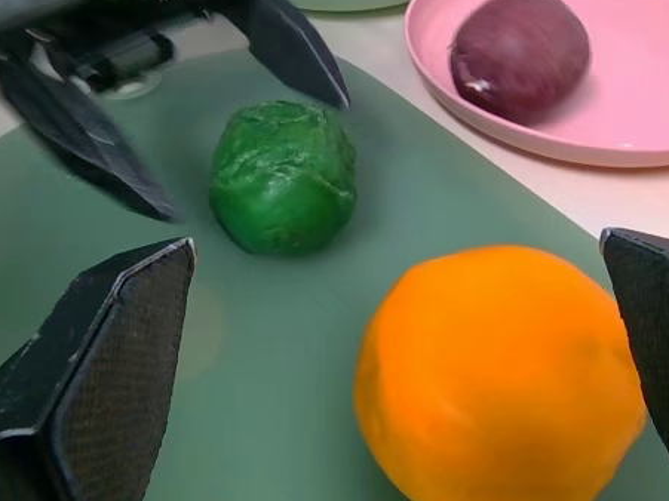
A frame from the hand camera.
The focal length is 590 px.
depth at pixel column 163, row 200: 172 mm
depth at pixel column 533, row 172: 260 mm
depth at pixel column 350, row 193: 212 mm
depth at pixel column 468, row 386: 134 mm
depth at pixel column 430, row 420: 133 mm
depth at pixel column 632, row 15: 331 mm
